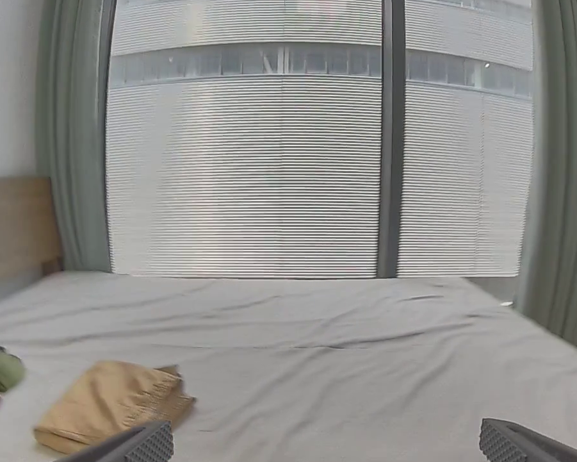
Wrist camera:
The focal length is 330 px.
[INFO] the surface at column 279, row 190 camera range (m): 1.58
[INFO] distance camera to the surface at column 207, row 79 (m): 1.54
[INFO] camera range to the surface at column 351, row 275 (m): 1.62
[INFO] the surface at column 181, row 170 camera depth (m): 1.58
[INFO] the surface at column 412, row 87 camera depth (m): 1.44
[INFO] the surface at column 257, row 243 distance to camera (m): 1.61
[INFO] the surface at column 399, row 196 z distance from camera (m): 1.46
